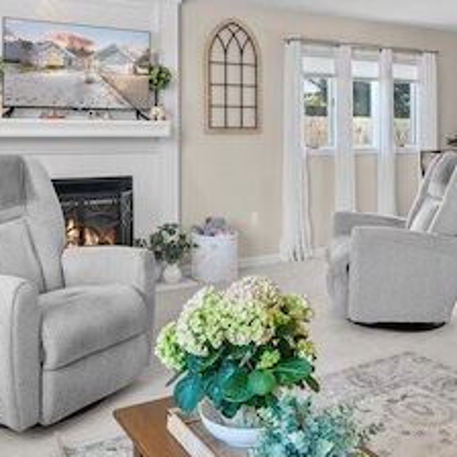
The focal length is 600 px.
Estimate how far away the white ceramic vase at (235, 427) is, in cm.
134.2
